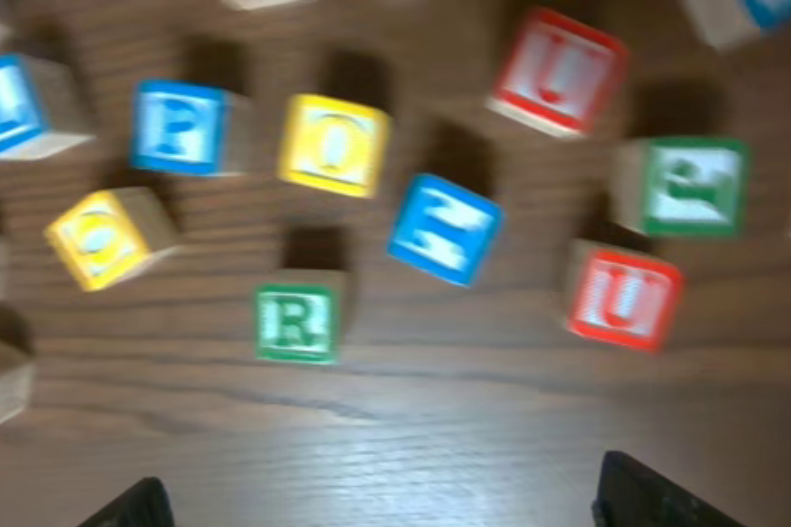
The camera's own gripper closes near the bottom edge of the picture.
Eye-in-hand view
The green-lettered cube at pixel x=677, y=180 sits 0.179 meters from the camera.
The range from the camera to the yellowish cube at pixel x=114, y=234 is 0.210 meters.
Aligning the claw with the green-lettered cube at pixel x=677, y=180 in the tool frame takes 0.099 meters to the right and 0.034 meters up.
